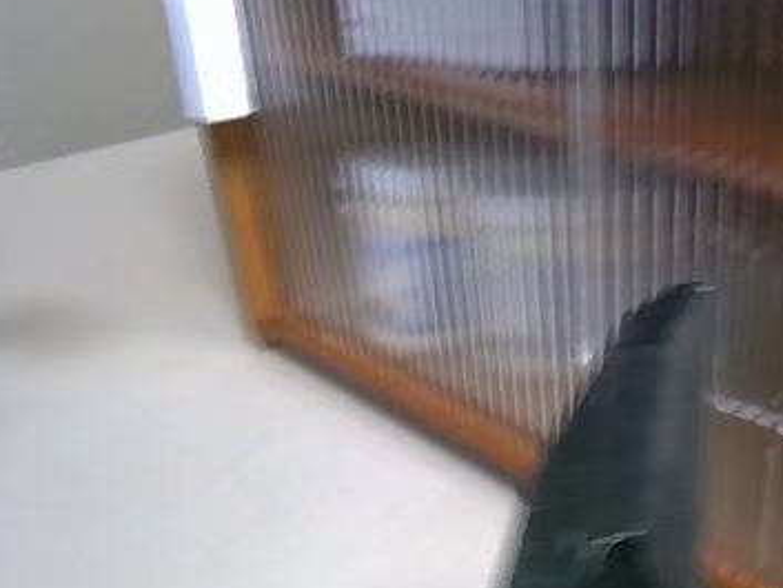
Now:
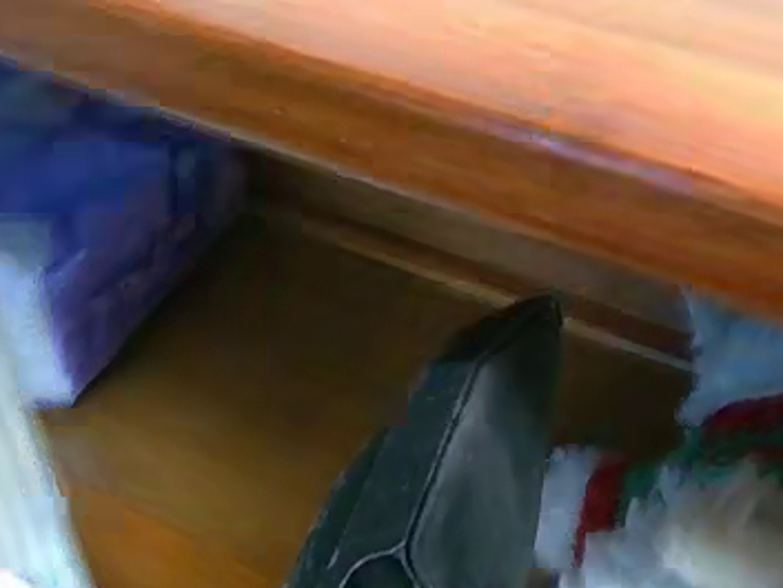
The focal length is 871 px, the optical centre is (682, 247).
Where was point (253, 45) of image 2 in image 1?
out of view
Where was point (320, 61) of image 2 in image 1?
out of view
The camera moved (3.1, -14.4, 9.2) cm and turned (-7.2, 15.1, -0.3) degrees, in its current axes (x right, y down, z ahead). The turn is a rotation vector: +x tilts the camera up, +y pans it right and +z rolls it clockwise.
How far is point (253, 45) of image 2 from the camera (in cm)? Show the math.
Match in image 1: out of view, so can't triangulate
Depth by eye: about 9.2 cm
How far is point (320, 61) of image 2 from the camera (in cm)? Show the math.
Match in image 1: out of view, so can't triangulate
Depth by eye: about 9.1 cm
